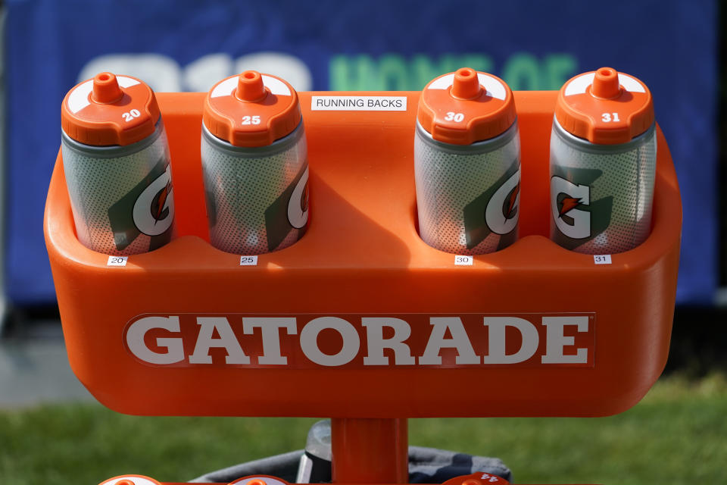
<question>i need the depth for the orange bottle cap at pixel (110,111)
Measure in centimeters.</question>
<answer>114.5 centimeters</answer>
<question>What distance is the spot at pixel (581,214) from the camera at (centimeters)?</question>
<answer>116.1 centimeters</answer>
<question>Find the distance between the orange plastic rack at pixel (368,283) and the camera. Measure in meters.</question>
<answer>1.167 meters</answer>
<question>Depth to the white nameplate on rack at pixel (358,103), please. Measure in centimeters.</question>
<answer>124.2 centimeters</answer>
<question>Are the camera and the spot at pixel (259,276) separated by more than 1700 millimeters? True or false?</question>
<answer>false</answer>
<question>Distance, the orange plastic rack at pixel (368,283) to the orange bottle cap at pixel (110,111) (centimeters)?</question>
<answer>23.1 centimeters</answer>
